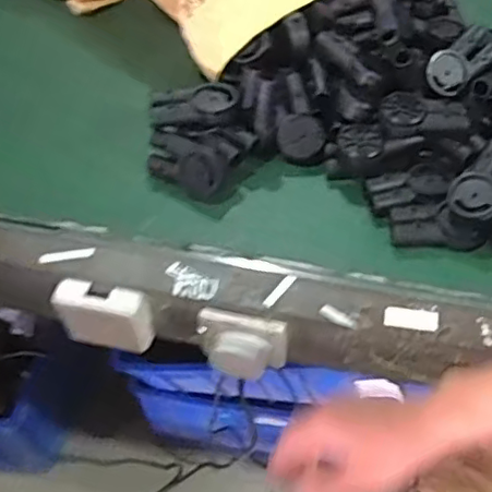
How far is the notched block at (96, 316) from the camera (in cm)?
65.3
